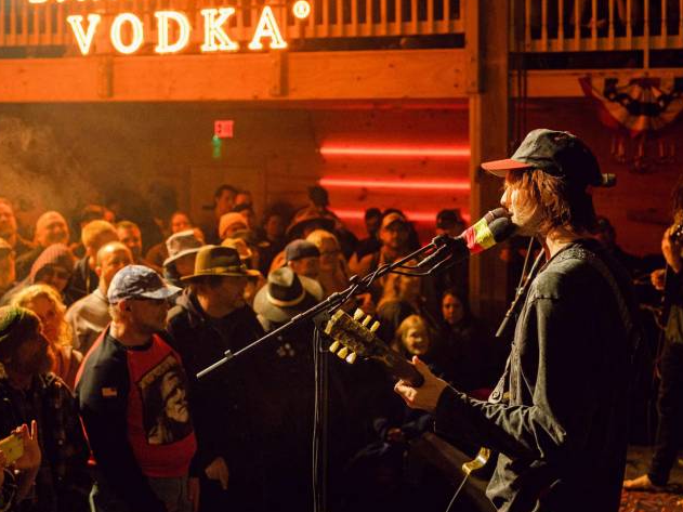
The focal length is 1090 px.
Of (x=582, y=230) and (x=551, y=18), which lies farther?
(x=551, y=18)

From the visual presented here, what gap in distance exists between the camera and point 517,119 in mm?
11206

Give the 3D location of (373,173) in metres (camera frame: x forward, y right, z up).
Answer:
(15.44, 0.46, 1.16)

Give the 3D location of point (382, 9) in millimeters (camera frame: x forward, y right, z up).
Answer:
(11448, 431, 2593)

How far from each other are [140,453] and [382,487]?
2207mm

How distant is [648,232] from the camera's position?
1393 cm

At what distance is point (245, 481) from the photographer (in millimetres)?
5899

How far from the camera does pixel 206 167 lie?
16.0m

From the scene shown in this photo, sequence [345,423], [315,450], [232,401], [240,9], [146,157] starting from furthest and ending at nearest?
[146,157] → [240,9] → [345,423] → [232,401] → [315,450]

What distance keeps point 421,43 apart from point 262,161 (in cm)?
429

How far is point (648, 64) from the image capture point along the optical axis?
11169 mm

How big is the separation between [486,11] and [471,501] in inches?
254

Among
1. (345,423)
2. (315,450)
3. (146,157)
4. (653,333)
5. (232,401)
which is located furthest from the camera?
(146,157)

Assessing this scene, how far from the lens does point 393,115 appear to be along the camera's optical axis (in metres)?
15.3

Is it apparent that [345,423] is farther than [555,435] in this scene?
Yes

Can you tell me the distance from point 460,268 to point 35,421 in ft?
24.7

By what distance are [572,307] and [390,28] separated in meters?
8.79

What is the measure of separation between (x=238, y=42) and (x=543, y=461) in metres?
9.32

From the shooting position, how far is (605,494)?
318 cm

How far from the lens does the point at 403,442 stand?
6.88 m

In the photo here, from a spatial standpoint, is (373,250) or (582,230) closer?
(582,230)

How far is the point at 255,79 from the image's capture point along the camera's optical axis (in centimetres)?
1187

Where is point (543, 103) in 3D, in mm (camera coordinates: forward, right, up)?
(13706, 2506, 1898)
